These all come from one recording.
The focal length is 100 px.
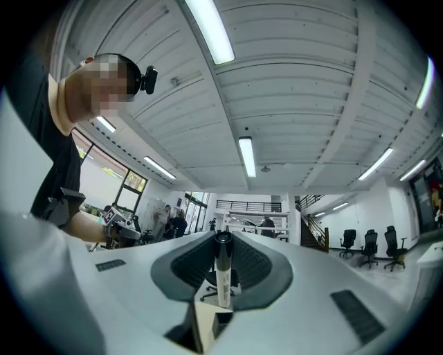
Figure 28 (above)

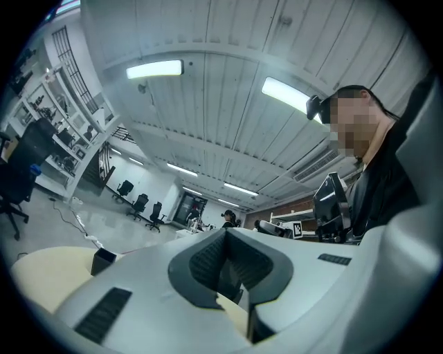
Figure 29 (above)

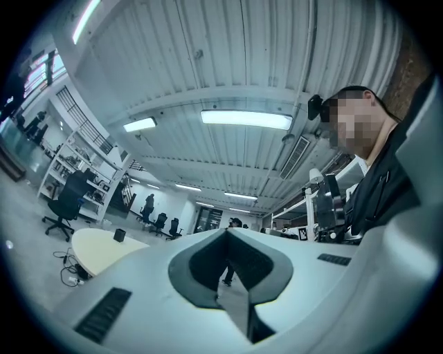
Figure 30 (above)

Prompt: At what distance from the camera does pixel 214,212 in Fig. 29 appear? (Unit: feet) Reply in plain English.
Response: Somewhere near 16.0 feet.

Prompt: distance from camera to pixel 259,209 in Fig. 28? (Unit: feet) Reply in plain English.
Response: Its depth is about 24.5 feet.

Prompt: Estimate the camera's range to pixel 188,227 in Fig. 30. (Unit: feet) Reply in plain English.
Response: Estimated at 16.0 feet.

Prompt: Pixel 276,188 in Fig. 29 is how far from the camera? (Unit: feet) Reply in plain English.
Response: Pixel 276,188 in Fig. 29 sits about 11.5 feet away.

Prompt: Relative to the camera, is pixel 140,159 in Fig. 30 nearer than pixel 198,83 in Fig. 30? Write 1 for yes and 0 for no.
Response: 0

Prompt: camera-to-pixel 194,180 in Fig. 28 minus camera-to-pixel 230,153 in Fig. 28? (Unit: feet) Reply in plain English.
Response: Roughly 4.9 feet.

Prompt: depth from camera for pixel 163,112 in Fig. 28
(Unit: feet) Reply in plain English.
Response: 5.0 feet or so.

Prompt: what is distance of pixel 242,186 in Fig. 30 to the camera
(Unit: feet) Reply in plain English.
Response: It's roughly 13.0 feet from the lens.

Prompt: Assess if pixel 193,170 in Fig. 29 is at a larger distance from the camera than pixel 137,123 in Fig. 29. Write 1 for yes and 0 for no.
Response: 1

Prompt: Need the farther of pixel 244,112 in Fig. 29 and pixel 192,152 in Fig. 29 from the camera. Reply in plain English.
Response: Pixel 192,152 in Fig. 29 is the more distant one.

